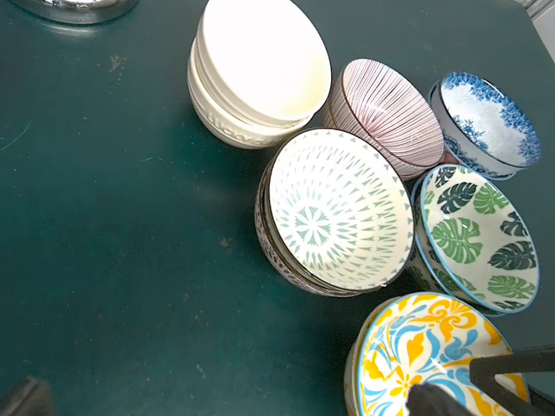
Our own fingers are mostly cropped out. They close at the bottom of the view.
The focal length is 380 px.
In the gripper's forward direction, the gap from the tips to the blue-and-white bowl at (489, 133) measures 32.6cm.
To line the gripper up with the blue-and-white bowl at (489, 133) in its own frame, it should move 28.1cm right and 4.1cm down.
